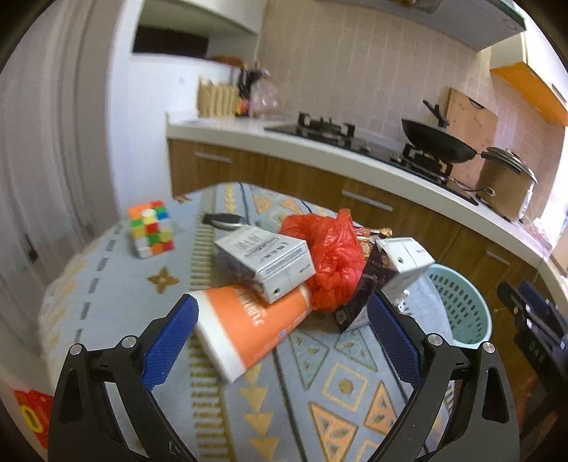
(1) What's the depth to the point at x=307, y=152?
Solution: In camera coordinates, the point at x=307, y=152 has a depth of 521 millimetres.
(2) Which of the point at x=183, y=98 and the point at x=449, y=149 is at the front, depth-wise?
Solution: Comparing the point at x=183, y=98 and the point at x=449, y=149, the smaller distance from the camera belongs to the point at x=449, y=149.
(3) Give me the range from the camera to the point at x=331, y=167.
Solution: The z-distance from the camera to the point at x=331, y=167 is 518 millimetres.
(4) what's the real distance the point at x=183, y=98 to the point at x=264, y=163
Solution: The vector from the point at x=183, y=98 to the point at x=264, y=163 has a length of 433 millimetres.
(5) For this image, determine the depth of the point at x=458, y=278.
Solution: As far as I can tell, the point at x=458, y=278 is 454 millimetres from the camera.
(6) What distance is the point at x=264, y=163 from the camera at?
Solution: The depth at the point at x=264, y=163 is 588 millimetres.
